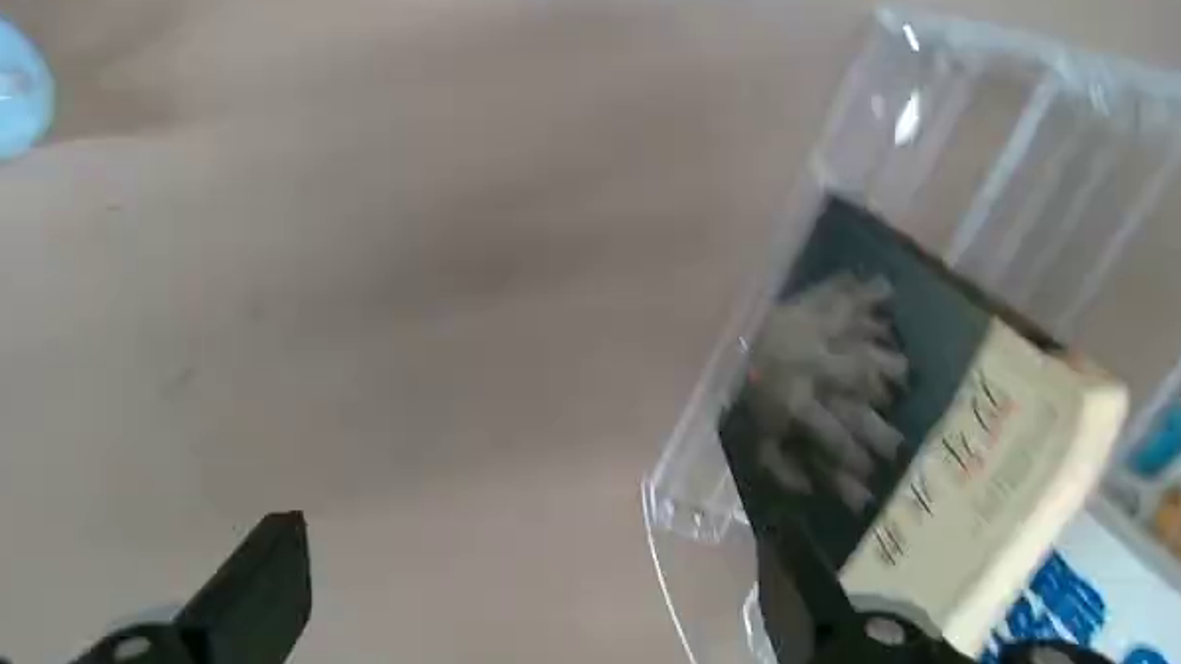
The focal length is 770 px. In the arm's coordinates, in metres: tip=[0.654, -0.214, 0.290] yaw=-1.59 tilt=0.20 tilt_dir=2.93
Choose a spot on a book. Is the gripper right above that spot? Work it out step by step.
Book: pixel (878, 400)
Where the gripper would land: (587, 187)
Offset right in the picture ≈ 0.127 m
Offset up in the picture ≈ -0.062 m
Picture right, in the arm's axes = (cos(yaw), sin(yaw)) = (cos(-1.59), sin(-1.59)) = (-0.019, -1.000)
Picture up, in the arm's axes = (-sin(yaw), cos(yaw)) = (1.000, -0.019)
Move = offset right · picture right + offset up · picture up = 0.127 · (-0.019, -1.000) + (-0.062) · (1.000, -0.019) = (-0.064, -0.126) m
Goal = tip + move = (0.654, -0.214) + (-0.064, -0.126) = (0.590, -0.340) m
Distance to move = √((-0.064)² + (-0.126)²) = 0.141 m
Lined up (within 0.02 m)? 0.141 ≥ 0.02, so no
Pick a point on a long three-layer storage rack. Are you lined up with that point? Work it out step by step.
Long three-layer storage rack: pixel (994, 123)
Where the gripper would land: (587, 187)
Offset right in the picture ≈ 0.216 m
Offset up in the picture ≈ 0.037 m
Picture right, in the arm's axes = (cos(yaw), sin(yaw)) = (cos(-1.59), sin(-1.59)) = (-0.019, -1.000)
Picture up, in the arm's axes = (-sin(yaw), cos(yaw)) = (1.000, -0.019)
Move = offset right · picture right + offset up · picture up = 0.216 · (-0.019, -1.000) + 0.037 · (1.000, -0.019) = (0.033, -0.217) m
Goal = tip + move = (0.654, -0.214) + (0.033, -0.217) = (0.687, -0.431) m
Distance to move = √(0.033² + (-0.217)²) = 0.219 m
Lined up (within 0.02 m)? 0.219 ≥ 0.02, so no
